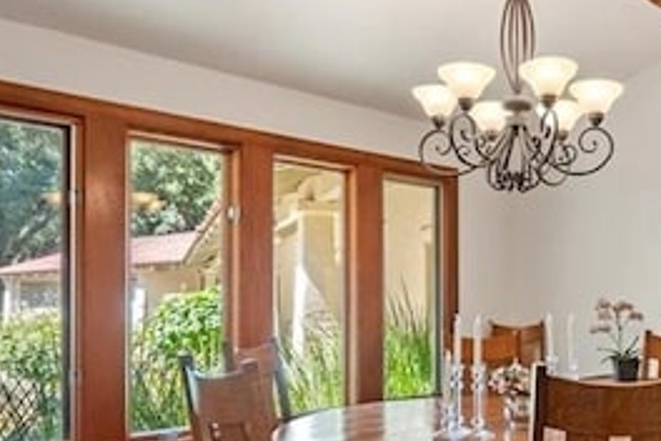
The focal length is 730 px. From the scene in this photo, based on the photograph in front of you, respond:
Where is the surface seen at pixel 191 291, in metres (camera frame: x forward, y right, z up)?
(4.12, -0.69, -0.40)

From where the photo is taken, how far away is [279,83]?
4399mm

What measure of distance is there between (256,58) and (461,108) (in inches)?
66.8

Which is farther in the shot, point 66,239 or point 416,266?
point 416,266

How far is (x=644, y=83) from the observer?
15.1ft

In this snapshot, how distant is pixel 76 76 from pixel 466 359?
96.8 inches

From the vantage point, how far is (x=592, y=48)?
438 cm

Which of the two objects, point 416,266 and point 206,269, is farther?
point 416,266

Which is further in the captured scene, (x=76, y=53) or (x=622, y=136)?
(x=622, y=136)

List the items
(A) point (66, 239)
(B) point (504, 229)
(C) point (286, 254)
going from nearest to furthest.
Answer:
(A) point (66, 239), (C) point (286, 254), (B) point (504, 229)

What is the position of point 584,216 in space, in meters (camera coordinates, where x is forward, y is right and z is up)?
(4.94, 1.80, 0.03)

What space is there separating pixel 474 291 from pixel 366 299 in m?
0.97

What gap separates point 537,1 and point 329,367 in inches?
95.6

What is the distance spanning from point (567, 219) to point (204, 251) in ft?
8.22

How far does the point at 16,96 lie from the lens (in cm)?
364

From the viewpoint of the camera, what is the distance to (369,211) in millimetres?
4714

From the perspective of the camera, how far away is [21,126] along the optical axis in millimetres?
3770

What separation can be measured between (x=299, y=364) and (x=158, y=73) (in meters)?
1.74

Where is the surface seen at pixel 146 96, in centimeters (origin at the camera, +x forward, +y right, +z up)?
(399, -84, 58)

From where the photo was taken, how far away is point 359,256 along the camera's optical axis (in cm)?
465

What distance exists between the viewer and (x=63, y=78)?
377 centimetres

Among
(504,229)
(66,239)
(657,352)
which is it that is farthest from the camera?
(504,229)

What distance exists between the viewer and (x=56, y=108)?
3738 mm
